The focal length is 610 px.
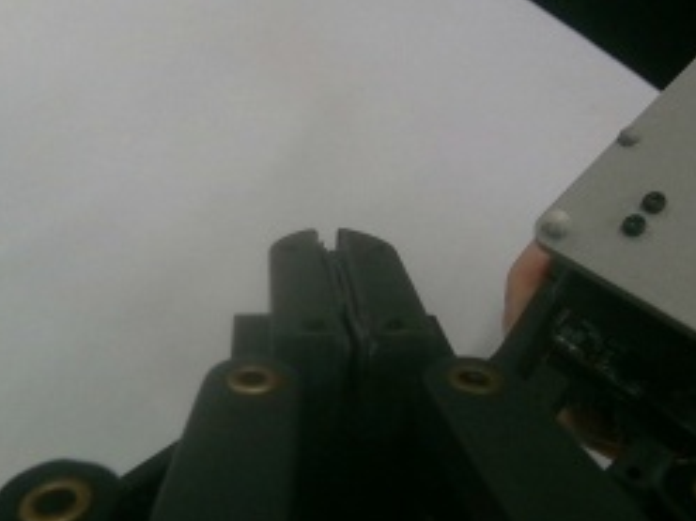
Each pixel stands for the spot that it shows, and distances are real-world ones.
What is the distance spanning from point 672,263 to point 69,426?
18.4cm

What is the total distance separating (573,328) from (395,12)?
12.76 inches

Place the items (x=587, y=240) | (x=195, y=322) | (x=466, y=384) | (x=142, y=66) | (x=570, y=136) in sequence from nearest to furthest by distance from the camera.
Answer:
(x=466, y=384)
(x=587, y=240)
(x=195, y=322)
(x=142, y=66)
(x=570, y=136)

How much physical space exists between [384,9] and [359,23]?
0.034 m

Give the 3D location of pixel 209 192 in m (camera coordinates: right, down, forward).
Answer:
(-0.065, -0.032, 0.281)

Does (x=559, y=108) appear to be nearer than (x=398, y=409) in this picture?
No

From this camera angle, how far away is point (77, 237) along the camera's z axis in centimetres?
24.0

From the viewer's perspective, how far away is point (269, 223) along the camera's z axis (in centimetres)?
28.5

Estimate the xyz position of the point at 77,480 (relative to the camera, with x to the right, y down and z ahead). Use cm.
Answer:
(-2.7, 2.2, 5.8)

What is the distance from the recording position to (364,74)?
1.246ft

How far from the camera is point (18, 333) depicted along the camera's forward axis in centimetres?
20.9

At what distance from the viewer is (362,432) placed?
8.2 cm

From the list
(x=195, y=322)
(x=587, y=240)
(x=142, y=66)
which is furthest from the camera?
(x=142, y=66)

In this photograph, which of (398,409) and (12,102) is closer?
(398,409)

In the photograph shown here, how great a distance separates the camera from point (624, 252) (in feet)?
0.473

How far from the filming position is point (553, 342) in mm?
181

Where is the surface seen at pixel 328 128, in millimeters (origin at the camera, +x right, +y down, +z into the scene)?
(-12, -73, 339)

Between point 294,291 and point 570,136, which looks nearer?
point 294,291

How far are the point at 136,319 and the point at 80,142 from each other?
0.093m

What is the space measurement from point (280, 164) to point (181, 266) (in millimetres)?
84

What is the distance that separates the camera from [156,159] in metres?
0.279

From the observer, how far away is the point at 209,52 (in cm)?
33.4

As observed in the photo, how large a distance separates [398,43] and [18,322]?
30.6 cm
